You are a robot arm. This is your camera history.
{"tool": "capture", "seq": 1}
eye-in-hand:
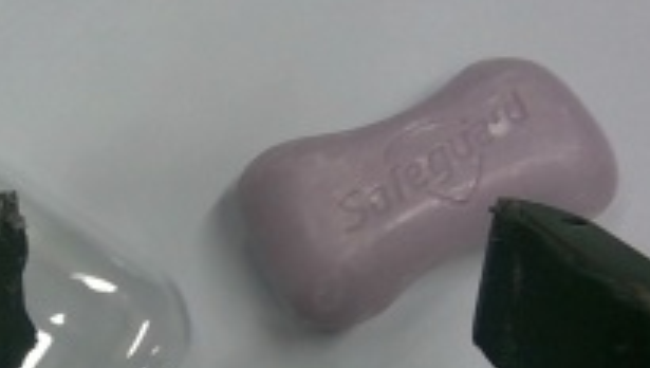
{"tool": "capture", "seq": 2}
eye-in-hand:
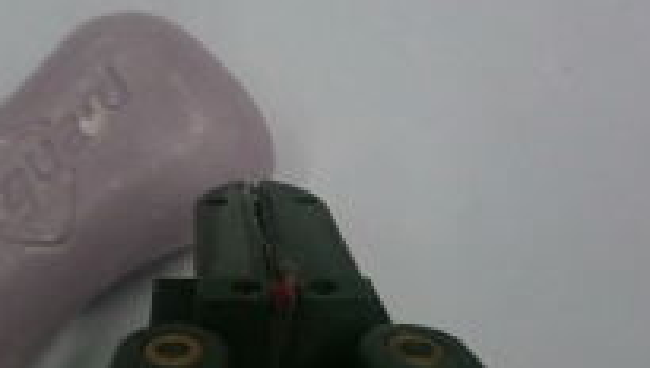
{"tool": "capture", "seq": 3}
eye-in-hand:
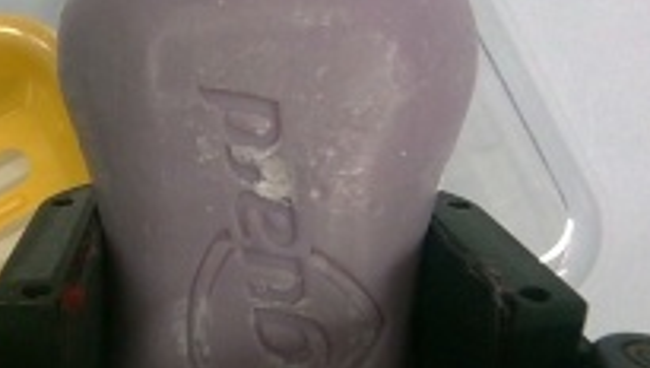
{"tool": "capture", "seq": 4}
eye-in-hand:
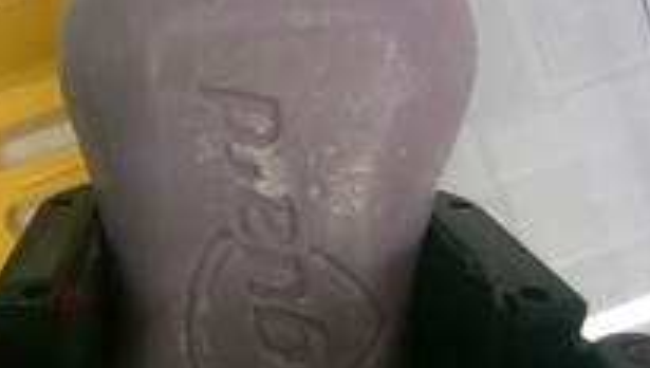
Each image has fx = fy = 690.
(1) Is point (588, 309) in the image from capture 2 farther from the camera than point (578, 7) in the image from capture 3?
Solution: No
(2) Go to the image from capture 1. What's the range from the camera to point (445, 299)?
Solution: 7.6 inches
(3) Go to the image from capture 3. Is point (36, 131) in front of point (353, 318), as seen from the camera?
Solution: No
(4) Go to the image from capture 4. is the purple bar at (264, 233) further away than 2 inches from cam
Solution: Yes
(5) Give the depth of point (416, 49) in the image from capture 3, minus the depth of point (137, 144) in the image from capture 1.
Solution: -5.0 inches
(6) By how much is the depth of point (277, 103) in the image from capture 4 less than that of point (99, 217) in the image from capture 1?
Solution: 4.7 inches
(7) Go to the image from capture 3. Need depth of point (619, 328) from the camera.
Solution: 8.1 inches
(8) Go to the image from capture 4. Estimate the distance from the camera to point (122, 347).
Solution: 3.1 inches
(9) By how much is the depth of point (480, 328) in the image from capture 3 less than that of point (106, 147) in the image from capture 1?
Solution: 5.0 inches
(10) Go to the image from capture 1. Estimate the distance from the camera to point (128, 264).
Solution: 7.4 inches
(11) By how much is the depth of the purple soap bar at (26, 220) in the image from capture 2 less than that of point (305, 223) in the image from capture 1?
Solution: 2.2 inches
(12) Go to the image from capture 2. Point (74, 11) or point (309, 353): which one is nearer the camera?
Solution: Point (309, 353)
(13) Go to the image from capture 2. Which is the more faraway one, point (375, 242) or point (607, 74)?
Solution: Point (607, 74)
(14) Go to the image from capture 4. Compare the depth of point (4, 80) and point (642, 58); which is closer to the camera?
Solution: Point (4, 80)
